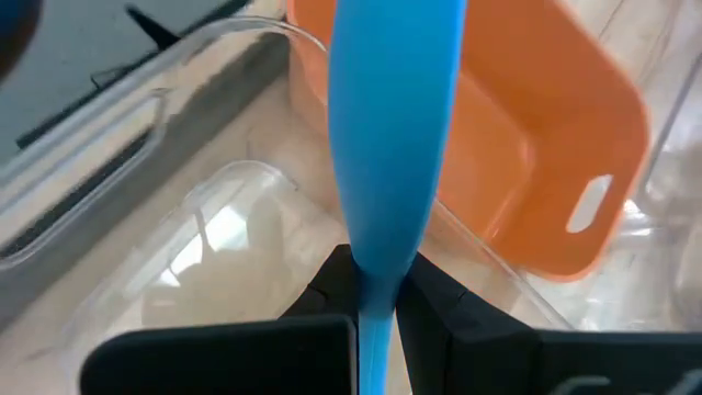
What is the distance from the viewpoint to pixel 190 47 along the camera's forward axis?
0.665 ft

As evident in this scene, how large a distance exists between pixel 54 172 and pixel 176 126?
2.27 inches

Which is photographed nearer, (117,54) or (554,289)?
(117,54)

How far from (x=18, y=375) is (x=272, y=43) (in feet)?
0.683

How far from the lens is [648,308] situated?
0.297 meters

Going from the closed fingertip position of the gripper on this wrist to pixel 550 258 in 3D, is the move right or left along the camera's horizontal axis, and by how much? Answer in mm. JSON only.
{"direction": "right", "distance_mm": 98}

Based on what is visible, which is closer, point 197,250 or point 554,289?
point 197,250

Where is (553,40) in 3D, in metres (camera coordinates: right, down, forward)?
(0.127, -0.102, 0.223)

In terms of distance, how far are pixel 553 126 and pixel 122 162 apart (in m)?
0.277

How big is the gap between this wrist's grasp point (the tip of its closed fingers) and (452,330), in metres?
0.051

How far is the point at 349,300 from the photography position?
0.227 ft

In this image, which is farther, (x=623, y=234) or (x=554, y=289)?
(x=623, y=234)

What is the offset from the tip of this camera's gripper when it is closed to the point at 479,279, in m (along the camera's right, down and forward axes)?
(0.078, 0.036, 0.138)

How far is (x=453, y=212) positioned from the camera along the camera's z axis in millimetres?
244

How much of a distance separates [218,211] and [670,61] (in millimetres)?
473

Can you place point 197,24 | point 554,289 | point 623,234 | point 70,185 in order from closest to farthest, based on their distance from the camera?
point 70,185 < point 197,24 < point 554,289 < point 623,234

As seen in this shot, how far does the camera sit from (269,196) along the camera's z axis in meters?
0.209

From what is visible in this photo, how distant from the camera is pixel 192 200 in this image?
0.639ft

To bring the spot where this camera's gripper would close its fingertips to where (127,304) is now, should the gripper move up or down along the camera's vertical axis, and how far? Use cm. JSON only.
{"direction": "down", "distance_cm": 3.3}

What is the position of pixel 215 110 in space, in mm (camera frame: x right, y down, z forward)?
(-79, -52, 202)

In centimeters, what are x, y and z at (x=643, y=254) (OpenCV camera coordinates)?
(25.3, 4.6, 30.7)

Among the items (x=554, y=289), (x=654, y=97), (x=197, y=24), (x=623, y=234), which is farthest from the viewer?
(x=654, y=97)

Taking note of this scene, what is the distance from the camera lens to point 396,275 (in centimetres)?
8.5

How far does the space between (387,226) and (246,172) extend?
14.9 cm

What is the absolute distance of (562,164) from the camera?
25.2 cm

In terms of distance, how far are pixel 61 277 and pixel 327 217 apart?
0.136 m

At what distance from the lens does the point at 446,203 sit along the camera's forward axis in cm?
24.5
